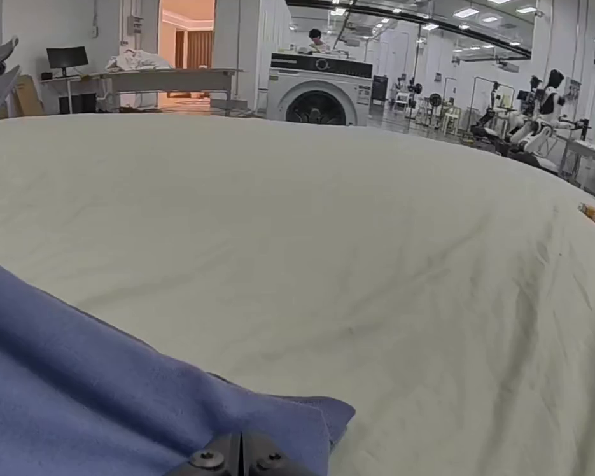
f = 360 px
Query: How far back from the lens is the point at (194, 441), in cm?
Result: 10.2
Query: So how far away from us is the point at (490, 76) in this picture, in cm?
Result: 700.7
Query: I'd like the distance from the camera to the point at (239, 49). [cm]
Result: 623.6
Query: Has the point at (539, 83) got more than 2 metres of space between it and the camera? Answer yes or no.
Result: Yes
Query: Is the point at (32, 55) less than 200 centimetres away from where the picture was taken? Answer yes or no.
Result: No
